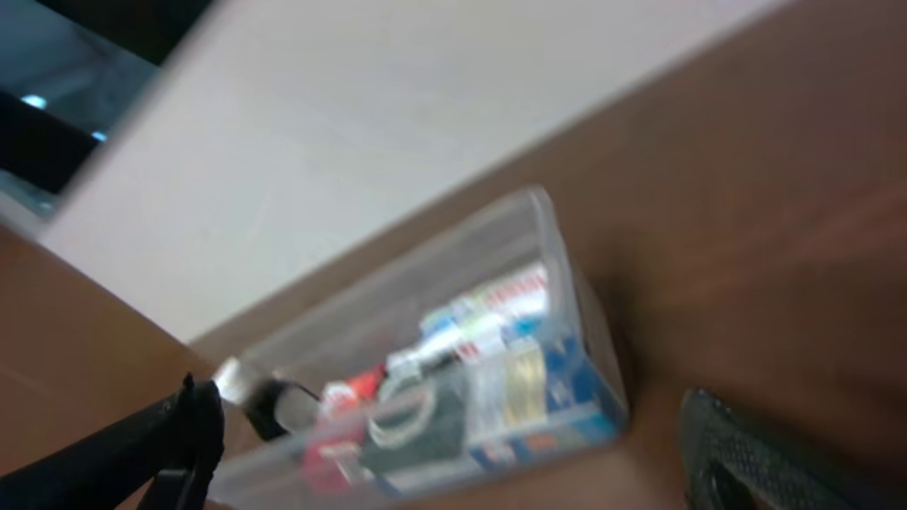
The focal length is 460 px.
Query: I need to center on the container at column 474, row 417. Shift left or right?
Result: right
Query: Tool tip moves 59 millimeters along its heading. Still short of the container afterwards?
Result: yes
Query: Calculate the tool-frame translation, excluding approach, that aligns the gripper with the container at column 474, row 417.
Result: right 14 millimeters; down 136 millimeters
